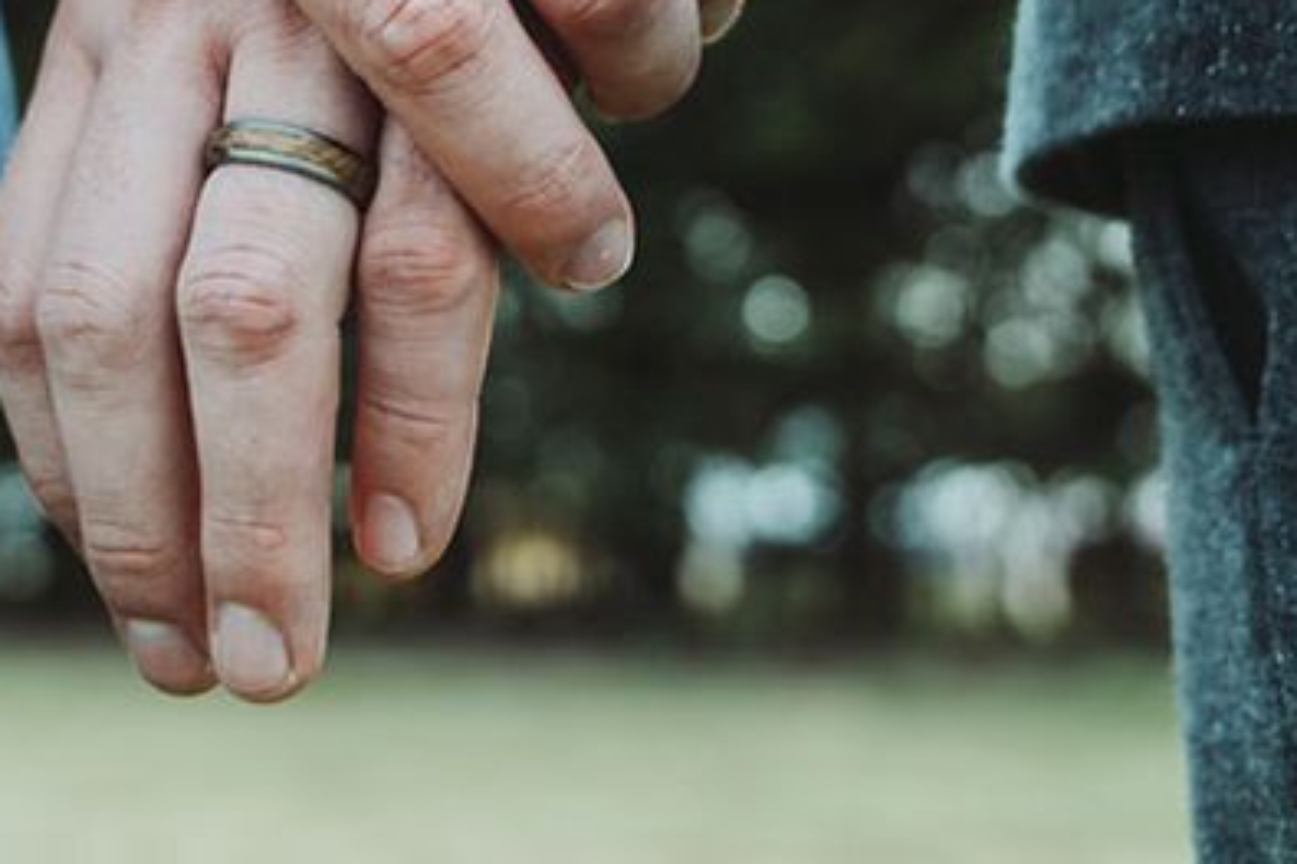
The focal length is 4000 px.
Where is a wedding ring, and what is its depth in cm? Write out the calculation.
Pixel: (293, 156)
Edges: (211, 136), (375, 179)
Apparent size = √((375 − 211)² + (179 − 136)²) = 170 px
Real size ≈ 2.2 cm
Distance = focal length × real size ÷ apparent size = 4000 × 2.2 ÷ 170 = 51.8 cm
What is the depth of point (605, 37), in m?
0.524
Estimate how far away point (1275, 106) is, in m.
0.542
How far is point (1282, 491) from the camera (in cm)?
54.5
